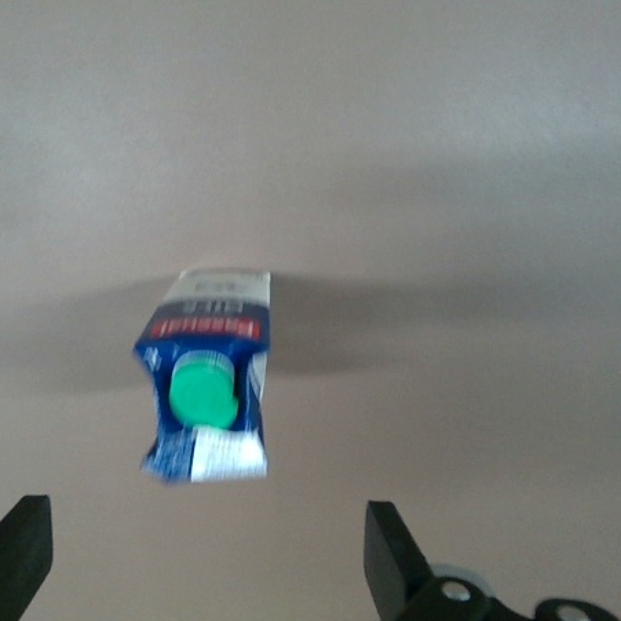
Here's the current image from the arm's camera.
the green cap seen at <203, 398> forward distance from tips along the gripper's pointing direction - 9.5 centimetres.
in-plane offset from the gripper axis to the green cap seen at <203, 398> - Left by 0.9 centimetres, up by 2.0 centimetres.
